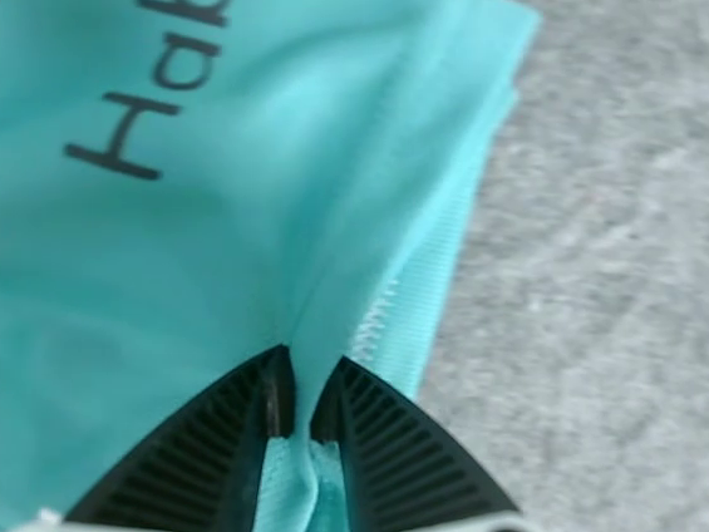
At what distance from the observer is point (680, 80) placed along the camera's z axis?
0.12 m

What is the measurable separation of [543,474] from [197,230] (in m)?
0.10

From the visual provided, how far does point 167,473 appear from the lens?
8.9 centimetres

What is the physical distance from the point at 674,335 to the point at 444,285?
55 millimetres

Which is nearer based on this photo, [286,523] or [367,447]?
[367,447]

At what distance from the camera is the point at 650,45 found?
0.403 feet

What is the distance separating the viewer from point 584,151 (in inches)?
4.96

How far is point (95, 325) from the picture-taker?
0.397 feet

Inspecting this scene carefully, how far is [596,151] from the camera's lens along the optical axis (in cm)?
12.6

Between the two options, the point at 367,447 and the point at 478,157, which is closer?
the point at 367,447

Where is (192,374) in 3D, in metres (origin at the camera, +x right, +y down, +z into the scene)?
(-0.035, 0.023, 0.122)

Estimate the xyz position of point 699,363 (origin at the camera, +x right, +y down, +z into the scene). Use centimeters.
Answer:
(7.9, 2.2, 13.1)

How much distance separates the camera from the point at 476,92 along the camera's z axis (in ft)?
0.36

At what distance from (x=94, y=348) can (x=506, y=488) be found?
0.10m

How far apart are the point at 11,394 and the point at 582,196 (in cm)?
13.1

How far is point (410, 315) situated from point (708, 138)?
0.08m

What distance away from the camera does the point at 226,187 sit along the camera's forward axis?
11.6 cm

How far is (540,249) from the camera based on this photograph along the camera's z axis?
129 millimetres

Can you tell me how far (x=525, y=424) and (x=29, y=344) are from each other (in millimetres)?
111

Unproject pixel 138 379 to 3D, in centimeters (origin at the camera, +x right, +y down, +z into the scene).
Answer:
(-4.6, 2.4, 12.2)

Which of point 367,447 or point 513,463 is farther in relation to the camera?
point 513,463
